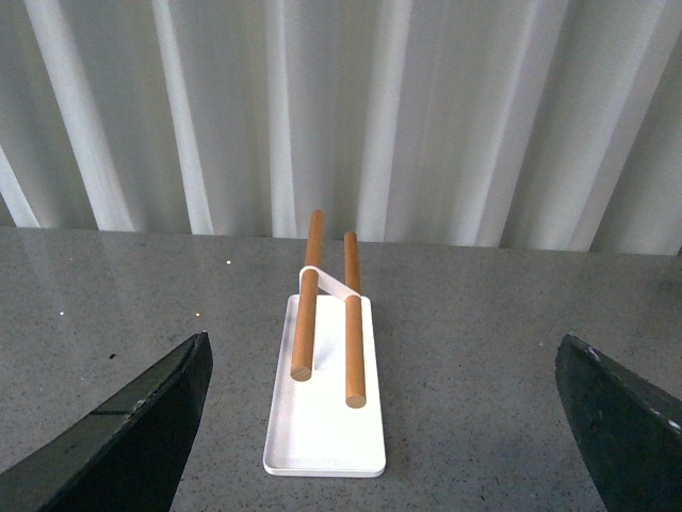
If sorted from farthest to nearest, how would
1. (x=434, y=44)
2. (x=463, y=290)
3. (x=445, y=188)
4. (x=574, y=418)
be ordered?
1. (x=445, y=188)
2. (x=463, y=290)
3. (x=434, y=44)
4. (x=574, y=418)

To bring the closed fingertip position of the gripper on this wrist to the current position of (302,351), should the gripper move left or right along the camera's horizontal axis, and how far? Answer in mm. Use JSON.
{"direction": "left", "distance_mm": 36}

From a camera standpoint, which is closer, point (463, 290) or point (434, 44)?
point (434, 44)

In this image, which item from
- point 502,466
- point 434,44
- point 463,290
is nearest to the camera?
point 502,466

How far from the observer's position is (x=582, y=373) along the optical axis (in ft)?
0.293

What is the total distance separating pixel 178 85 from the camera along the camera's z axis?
0.572 meters

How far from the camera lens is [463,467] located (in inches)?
14.56

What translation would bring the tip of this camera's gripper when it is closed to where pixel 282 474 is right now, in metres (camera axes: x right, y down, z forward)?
(-0.058, 0.158, 0.255)

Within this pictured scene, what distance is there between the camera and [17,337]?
496 mm

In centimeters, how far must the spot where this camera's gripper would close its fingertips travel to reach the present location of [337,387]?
35.5

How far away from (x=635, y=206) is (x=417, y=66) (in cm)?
45.1

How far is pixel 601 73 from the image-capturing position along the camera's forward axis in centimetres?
57.1

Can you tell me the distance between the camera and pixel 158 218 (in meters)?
0.755

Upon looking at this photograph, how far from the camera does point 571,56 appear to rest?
57.5 centimetres

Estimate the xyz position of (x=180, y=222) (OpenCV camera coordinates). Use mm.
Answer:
(-288, -71, 763)

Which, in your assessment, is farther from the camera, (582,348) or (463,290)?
(463,290)

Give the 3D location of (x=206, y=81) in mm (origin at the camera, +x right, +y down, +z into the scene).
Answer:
(-187, -250, 586)

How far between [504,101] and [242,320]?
46.1cm

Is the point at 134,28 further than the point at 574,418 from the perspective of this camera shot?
Yes

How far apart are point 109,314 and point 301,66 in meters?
0.408

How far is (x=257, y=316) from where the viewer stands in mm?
544

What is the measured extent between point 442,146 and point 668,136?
0.342 metres

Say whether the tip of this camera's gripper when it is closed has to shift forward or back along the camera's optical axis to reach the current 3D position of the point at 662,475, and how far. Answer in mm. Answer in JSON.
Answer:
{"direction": "back", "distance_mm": 31}

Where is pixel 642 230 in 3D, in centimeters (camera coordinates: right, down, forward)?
(52.1, -5.4, 72.9)

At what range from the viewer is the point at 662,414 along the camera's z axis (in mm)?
72

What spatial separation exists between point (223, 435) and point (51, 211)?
574mm
